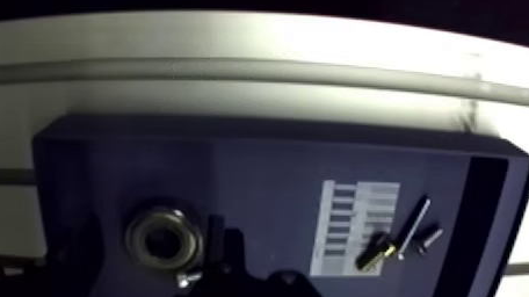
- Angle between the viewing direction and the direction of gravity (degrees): 19 degrees
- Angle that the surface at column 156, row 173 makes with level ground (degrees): 2 degrees
